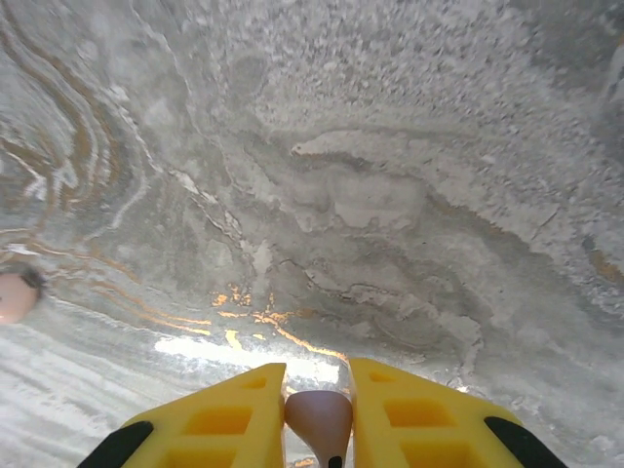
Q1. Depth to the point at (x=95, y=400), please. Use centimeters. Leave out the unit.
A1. 13.2

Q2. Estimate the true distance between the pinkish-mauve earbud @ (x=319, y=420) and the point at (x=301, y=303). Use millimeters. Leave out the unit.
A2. 36

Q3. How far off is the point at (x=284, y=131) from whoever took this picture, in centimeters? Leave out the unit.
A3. 10.6

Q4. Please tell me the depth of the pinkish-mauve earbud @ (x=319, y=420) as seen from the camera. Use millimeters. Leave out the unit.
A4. 84

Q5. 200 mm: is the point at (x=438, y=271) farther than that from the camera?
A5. no

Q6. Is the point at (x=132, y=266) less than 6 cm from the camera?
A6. no

